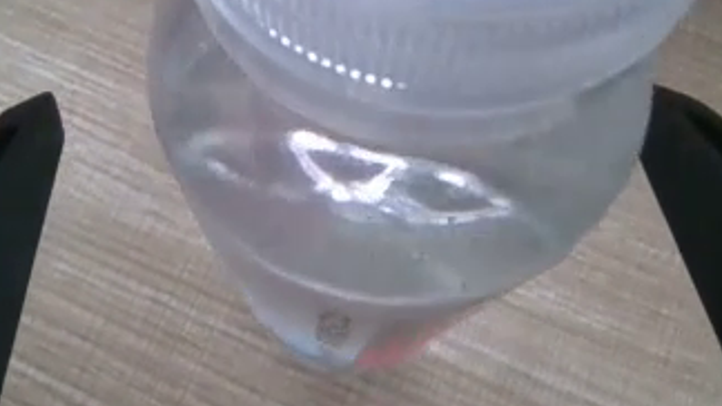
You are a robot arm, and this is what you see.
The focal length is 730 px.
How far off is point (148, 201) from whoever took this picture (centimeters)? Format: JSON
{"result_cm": 23.1}
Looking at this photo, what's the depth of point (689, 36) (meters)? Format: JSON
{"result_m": 0.268}
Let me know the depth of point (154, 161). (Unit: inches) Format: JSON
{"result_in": 9.3}
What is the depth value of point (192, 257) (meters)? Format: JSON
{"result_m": 0.227}
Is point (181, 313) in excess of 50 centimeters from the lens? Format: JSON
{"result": false}
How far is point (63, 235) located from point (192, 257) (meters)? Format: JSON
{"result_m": 0.042}
